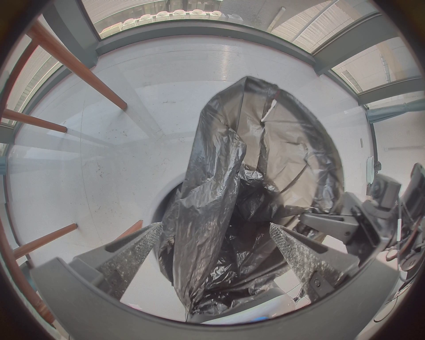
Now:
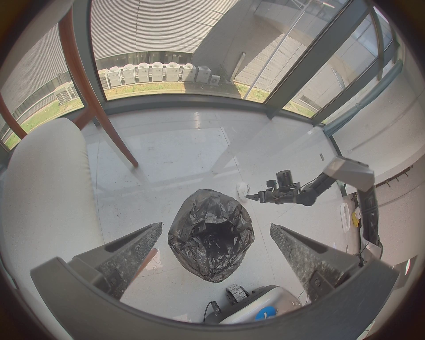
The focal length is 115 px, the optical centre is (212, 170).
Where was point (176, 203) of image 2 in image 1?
[175, 164]
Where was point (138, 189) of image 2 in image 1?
[124, 140]
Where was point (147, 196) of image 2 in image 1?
[136, 150]
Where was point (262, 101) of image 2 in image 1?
[310, 52]
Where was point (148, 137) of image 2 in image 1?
[145, 71]
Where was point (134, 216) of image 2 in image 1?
[118, 177]
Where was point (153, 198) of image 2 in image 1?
[142, 154]
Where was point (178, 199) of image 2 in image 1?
[178, 157]
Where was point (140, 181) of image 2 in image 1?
[128, 130]
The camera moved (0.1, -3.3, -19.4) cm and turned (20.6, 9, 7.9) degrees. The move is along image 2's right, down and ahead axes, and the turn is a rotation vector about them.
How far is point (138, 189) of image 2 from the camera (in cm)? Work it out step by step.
In image 1: (124, 140)
Lens distortion: too large to triangulate
Depth: about 46.6 cm
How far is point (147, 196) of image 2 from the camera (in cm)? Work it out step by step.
In image 1: (136, 150)
Lens distortion: too large to triangulate
Depth: about 47.3 cm
